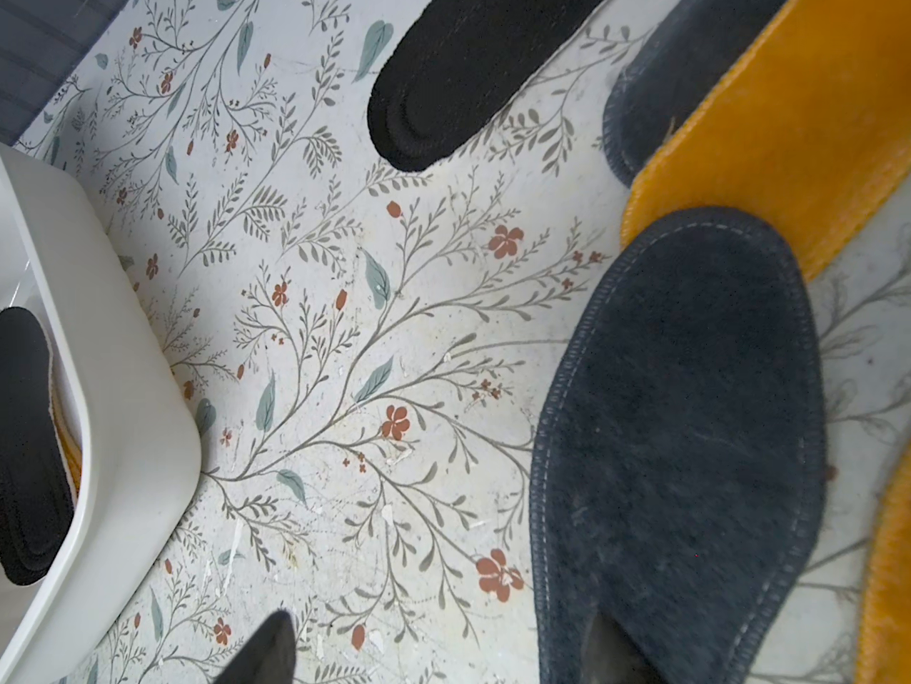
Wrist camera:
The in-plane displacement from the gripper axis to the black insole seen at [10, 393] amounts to 34 cm to the left and 10 cm down.
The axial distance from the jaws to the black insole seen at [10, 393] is 26 cm.
